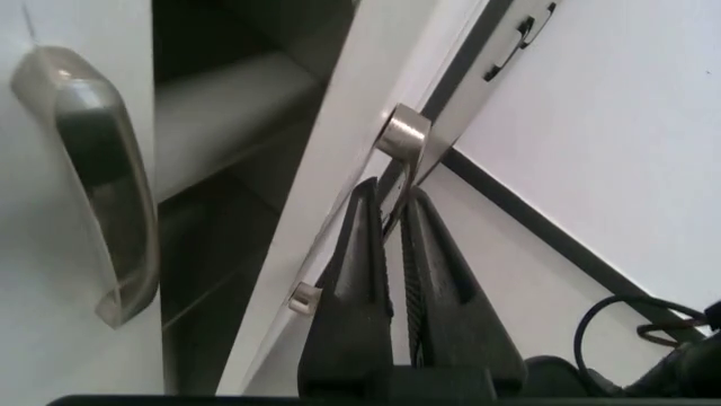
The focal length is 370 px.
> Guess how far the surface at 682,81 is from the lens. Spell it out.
Sixty-seven centimetres.
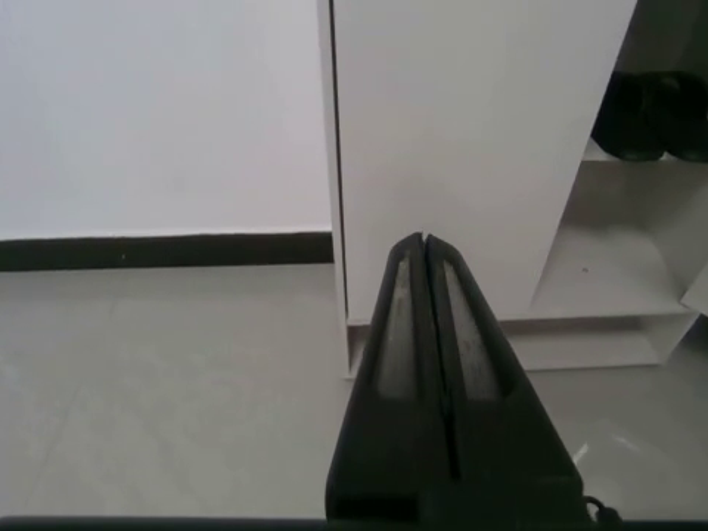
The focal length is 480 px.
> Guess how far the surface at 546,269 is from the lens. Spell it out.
Sixty-five centimetres.
